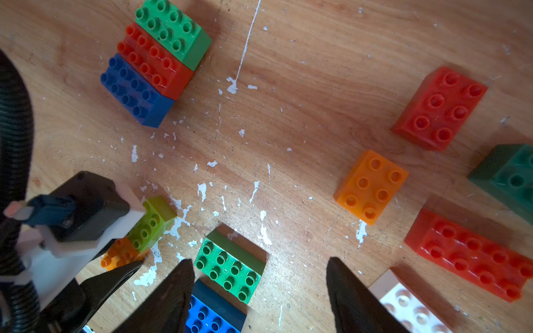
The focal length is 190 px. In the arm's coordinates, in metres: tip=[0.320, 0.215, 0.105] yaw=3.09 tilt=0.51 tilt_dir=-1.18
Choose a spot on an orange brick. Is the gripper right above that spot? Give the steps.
Orange brick: at (371, 185)
Going straight down, the gripper lands at: (284, 217)
Offset right in the picture: about 0.070 m
Offset up in the picture: about 0.035 m
Picture right, in the arm's axes = (cos(yaw), sin(yaw)) = (cos(3.09), sin(3.09)) = (-0.999, 0.052)
Picture up, in the arm's axes = (-sin(yaw), cos(yaw)) = (-0.052, -0.999)
Move = offset right * picture right + offset up * picture up = 0.070 * (-0.999, 0.052) + 0.035 * (-0.052, -0.999) = (-0.072, -0.031) m
New position = tip + move = (0.320, 0.215) + (-0.072, -0.031) = (0.248, 0.184) m
Length of the move = sqrt((-0.072)^2 + (-0.031)^2) = 0.078 m
Lined up (within 0.02 m)? 0.078 >= 0.02, so no
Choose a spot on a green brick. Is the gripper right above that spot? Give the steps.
Green brick: at (176, 31)
Going straight down, the gripper lands at: (284, 217)
Offset right in the picture: about -0.089 m
Offset up in the picture: about 0.157 m
Picture right, in the arm's axes = (cos(yaw), sin(yaw)) = (cos(3.09), sin(3.09)) = (-0.999, 0.052)
Picture up, in the arm's axes = (-sin(yaw), cos(yaw)) = (-0.052, -0.999)
Move = offset right * picture right + offset up * picture up = -0.089 * (-0.999, 0.052) + 0.157 * (-0.052, -0.999) = (0.081, -0.161) m
New position = tip + move = (0.320, 0.215) + (0.081, -0.161) = (0.401, 0.054) m
Length of the move = sqrt(0.081^2 + (-0.161)^2) = 0.180 m
Lined up (within 0.02 m)? 0.180 >= 0.02, so no
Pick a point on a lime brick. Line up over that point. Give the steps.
Lime brick: at (150, 227)
Going straight down, the gripper lands at: (284, 217)
Offset right in the picture: about -0.137 m
Offset up in the picture: about -0.013 m
Picture right, in the arm's axes = (cos(yaw), sin(yaw)) = (cos(3.09), sin(3.09)) = (-0.999, 0.052)
Picture up, in the arm's axes = (-sin(yaw), cos(yaw)) = (-0.052, -0.999)
Move = offset right * picture right + offset up * picture up = -0.137 * (-0.999, 0.052) + (-0.013) * (-0.052, -0.999) = (0.138, 0.006) m
New position = tip + move = (0.320, 0.215) + (0.138, 0.006) = (0.458, 0.221) m
Length of the move = sqrt(0.138^2 + 0.006^2) = 0.138 m
Lined up before moving (within 0.02 m)? 0.138 >= 0.02, so no
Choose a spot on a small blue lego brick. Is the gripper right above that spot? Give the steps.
Small blue lego brick: at (147, 104)
Going straight down, the gripper lands at: (284, 217)
Offset right in the picture: about -0.120 m
Offset up in the picture: about 0.099 m
Picture right, in the arm's axes = (cos(yaw), sin(yaw)) = (cos(3.09), sin(3.09)) = (-0.999, 0.052)
Picture up, in the arm's axes = (-sin(yaw), cos(yaw)) = (-0.052, -0.999)
Move = offset right * picture right + offset up * picture up = -0.120 * (-0.999, 0.052) + 0.099 * (-0.052, -0.999) = (0.115, -0.105) m
New position = tip + move = (0.320, 0.215) + (0.115, -0.105) = (0.435, 0.110) m
Length of the move = sqrt(0.115^2 + (-0.105)^2) = 0.156 m
Lined up (within 0.02 m)? 0.156 >= 0.02, so no
